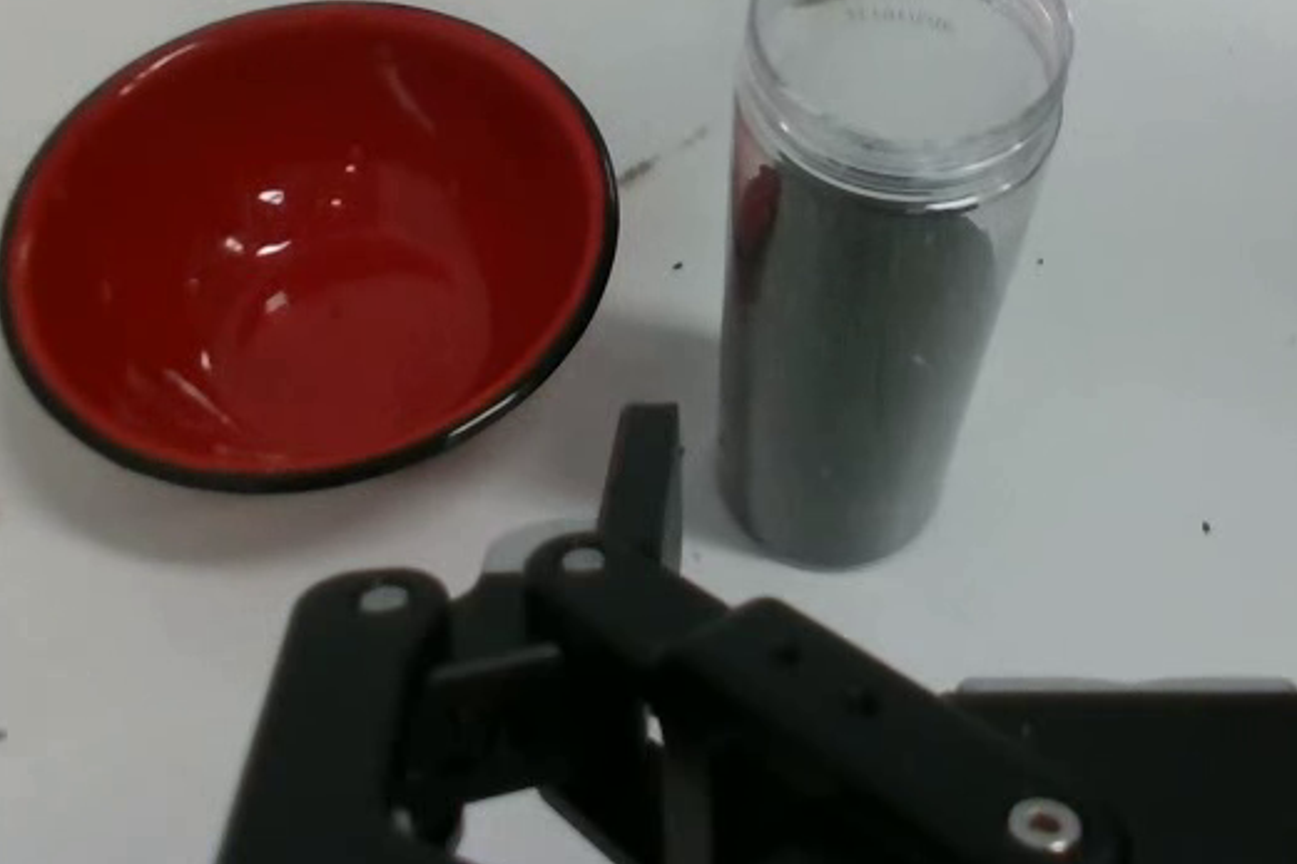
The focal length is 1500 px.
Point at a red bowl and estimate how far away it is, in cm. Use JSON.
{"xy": [312, 240], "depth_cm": 45.0}
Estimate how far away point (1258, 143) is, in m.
0.50
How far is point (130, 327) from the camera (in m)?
0.41
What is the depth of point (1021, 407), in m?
0.44
